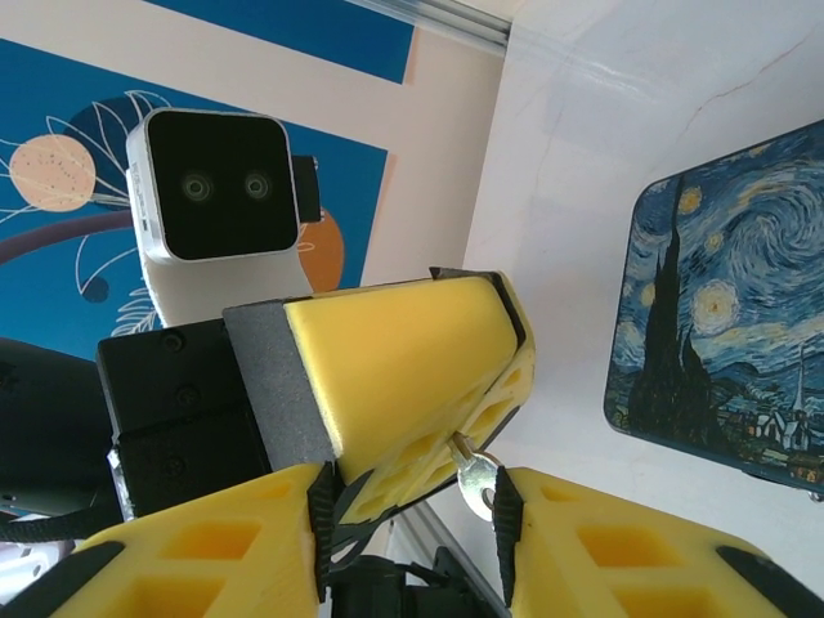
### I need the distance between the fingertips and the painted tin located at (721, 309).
I'd put it at 6.7 inches.

